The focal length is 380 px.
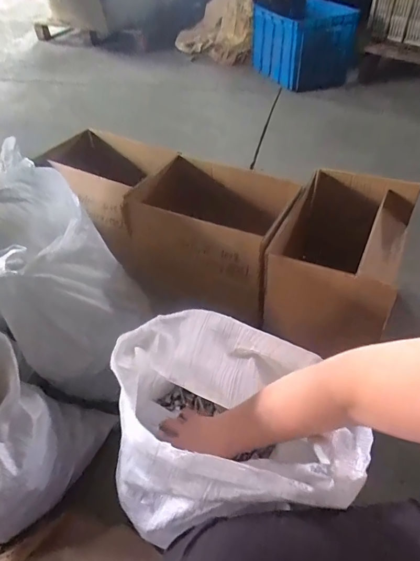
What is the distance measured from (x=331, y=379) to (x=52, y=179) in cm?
56.5

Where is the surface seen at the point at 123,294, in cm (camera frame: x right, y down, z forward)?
(-18.3, 3.0, 79.9)

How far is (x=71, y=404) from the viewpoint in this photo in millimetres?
776

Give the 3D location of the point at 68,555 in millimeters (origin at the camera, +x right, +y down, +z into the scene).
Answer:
(-221, 430, 592)

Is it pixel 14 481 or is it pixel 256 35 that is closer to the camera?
pixel 14 481

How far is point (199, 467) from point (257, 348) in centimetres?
18.8

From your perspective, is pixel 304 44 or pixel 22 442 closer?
pixel 22 442

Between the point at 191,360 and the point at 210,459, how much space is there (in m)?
0.161

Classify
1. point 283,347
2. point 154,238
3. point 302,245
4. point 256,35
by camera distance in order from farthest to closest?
1. point 256,35
2. point 302,245
3. point 154,238
4. point 283,347

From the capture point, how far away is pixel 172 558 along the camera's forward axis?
318mm

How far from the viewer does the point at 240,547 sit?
308 mm

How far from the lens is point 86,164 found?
1.191 meters

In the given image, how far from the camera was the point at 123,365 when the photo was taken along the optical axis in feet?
1.443

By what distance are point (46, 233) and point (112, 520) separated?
52.8 centimetres

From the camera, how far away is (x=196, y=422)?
546 mm

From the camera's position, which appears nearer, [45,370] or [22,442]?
[22,442]

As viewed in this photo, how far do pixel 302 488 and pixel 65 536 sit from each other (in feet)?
1.565

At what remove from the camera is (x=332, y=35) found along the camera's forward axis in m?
1.727

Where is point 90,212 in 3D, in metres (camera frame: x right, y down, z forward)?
(-0.324, -0.186, 1.030)

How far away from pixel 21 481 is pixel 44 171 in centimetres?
49.5

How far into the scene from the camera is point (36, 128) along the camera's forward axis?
6.111 feet

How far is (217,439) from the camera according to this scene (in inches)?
19.40

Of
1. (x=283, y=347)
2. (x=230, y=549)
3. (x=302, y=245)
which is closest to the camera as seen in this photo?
(x=230, y=549)
